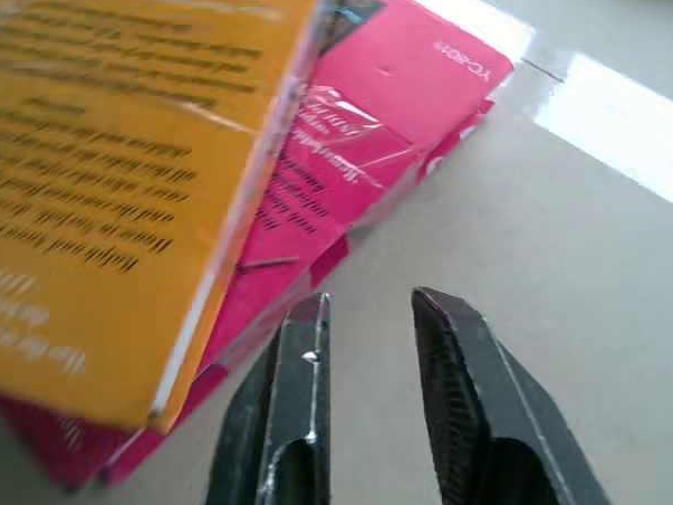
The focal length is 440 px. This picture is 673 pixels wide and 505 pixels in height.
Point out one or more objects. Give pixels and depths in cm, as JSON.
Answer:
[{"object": "yellow book", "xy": [112, 158], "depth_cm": 12.5}]

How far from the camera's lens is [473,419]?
0.201 feet

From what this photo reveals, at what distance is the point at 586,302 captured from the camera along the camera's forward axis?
0.174 meters

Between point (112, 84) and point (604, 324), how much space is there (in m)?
0.196

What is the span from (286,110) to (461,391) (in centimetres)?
11.5

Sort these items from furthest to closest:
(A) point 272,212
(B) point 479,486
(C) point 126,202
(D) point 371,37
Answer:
(D) point 371,37, (A) point 272,212, (C) point 126,202, (B) point 479,486

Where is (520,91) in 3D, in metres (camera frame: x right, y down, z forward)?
(0.089, -0.078, 0.214)

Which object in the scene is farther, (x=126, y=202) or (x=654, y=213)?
(x=654, y=213)

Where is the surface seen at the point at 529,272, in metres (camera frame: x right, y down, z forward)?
(0.078, 0.008, 0.178)

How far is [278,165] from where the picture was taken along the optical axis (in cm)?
15.9

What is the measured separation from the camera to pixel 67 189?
0.392 feet

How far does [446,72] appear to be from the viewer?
0.612 ft

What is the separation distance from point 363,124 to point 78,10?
0.356 ft

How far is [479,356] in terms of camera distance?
0.222 feet

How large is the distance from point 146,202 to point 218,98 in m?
0.042

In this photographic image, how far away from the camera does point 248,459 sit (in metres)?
0.056

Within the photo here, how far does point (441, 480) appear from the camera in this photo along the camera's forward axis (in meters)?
0.076
